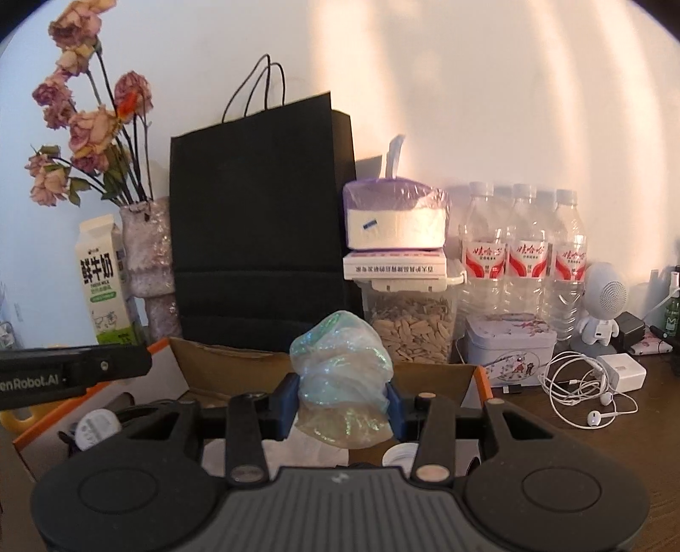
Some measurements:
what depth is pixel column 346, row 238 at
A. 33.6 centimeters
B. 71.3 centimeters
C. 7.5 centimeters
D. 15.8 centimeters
A
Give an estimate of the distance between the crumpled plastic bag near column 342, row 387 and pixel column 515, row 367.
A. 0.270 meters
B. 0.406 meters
A
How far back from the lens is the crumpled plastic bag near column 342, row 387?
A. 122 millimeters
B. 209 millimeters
A
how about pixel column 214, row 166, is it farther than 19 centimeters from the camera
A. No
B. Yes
B
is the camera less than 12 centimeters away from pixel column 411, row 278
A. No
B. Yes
A
